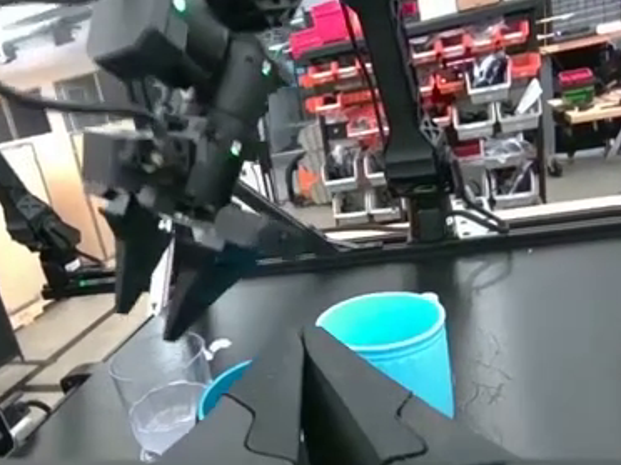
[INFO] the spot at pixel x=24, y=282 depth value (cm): 305
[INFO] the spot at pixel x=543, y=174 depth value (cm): 245
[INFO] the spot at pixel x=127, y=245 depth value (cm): 39
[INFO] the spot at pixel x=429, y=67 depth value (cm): 225
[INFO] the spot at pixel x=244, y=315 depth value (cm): 66
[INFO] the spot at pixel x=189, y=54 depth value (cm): 32
